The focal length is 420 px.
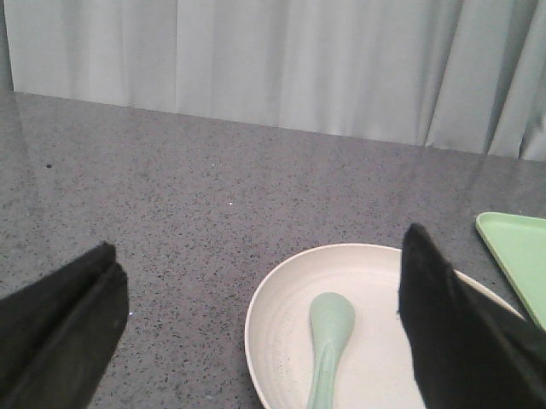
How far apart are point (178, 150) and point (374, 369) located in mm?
412

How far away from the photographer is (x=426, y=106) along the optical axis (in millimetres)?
713

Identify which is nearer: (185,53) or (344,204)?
(344,204)

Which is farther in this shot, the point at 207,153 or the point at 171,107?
the point at 171,107

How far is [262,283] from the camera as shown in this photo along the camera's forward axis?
0.338m

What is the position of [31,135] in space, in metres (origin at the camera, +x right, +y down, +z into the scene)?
(-0.345, -0.072, 0.602)

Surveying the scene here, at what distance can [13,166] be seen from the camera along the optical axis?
0.518 meters

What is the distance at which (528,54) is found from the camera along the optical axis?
65.0cm

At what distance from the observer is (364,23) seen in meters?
0.657

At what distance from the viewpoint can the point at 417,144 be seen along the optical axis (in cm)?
74.4

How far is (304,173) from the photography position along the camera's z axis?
591mm

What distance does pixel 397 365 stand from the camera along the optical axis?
0.319 m

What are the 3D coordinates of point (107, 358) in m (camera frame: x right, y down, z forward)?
(-0.035, 0.036, 0.088)

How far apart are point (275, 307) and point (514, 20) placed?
578mm

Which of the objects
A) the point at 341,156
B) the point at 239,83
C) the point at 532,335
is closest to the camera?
the point at 532,335

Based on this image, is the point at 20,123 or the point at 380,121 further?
the point at 380,121

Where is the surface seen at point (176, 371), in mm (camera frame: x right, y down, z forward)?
(-68, 131, 295)

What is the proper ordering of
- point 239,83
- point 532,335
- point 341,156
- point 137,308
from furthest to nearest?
point 239,83 > point 341,156 > point 137,308 > point 532,335

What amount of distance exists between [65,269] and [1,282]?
0.332 m

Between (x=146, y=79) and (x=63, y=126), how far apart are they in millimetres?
158

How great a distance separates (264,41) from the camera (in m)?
0.679

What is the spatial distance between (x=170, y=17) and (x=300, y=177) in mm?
337

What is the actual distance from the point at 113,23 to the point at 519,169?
0.702 metres
